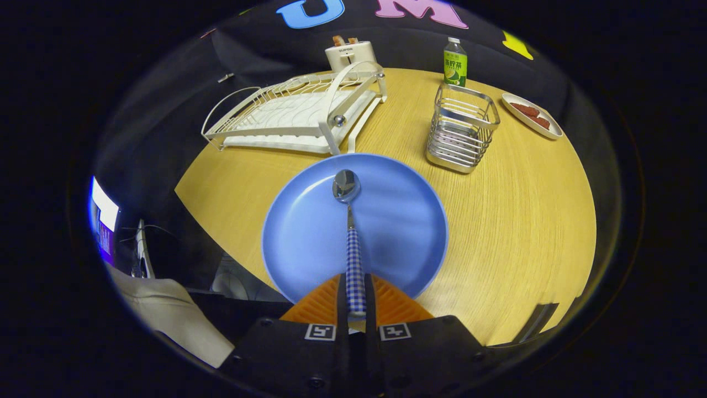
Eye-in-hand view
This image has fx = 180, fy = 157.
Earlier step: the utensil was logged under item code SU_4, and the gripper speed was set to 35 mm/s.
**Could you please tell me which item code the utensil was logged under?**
SU_4

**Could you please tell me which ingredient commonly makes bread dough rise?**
Yeast

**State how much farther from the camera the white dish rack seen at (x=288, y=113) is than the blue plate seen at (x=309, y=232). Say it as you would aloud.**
Seventeen centimetres

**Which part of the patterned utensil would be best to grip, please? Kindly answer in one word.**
Handle

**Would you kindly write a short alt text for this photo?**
A gripper reaches over a wooden table set with kitchen items.

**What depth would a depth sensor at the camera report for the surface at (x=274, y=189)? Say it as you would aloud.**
Twenty-six centimetres

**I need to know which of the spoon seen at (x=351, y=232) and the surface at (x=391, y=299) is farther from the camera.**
The spoon seen at (x=351, y=232)

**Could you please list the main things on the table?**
plate, spoon, dish rack, wire basket, bottle, toaster, small dish

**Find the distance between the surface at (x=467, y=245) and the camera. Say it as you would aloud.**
Sixteen centimetres

